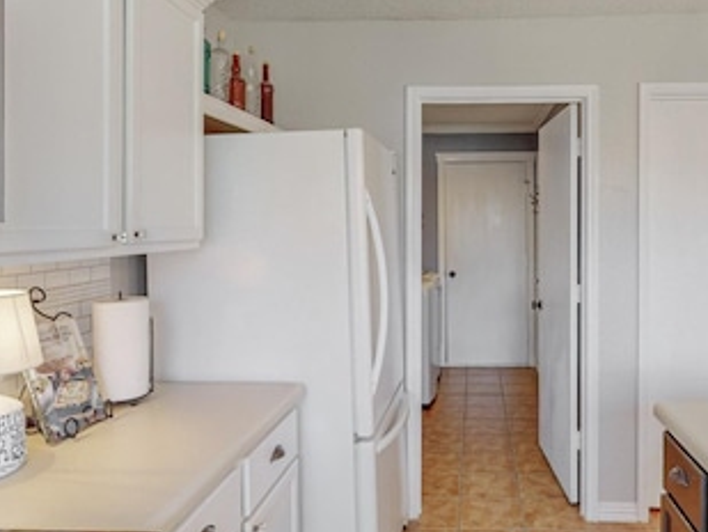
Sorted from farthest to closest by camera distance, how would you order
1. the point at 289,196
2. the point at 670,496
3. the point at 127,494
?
the point at 289,196 → the point at 670,496 → the point at 127,494

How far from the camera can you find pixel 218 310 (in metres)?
2.15

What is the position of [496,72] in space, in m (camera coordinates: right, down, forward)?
(0.66, -0.89, 2.84)

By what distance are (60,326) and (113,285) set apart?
18.3 inches

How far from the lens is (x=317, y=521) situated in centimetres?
213

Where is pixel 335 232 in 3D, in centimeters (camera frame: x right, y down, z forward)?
(-4, -11, 202)

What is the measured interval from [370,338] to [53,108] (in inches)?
43.5

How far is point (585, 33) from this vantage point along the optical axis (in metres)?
2.73

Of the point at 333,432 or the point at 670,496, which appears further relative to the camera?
the point at 333,432

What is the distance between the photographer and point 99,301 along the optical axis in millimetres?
2048

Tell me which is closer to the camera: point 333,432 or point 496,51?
point 333,432

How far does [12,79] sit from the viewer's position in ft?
4.03

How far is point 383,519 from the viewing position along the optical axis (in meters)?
2.28

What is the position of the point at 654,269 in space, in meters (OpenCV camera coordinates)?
(1.39, 0.02, 2.78)

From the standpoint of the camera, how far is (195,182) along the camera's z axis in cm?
195

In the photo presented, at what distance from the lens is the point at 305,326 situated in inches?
81.8

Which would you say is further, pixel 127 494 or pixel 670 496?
pixel 670 496

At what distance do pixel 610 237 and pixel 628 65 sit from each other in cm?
79

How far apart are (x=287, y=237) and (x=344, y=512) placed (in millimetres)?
888

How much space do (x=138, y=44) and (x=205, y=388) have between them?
3.35 ft

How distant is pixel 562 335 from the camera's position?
10.0ft

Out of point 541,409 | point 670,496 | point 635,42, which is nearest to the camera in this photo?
point 670,496

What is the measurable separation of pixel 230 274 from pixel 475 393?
326 cm
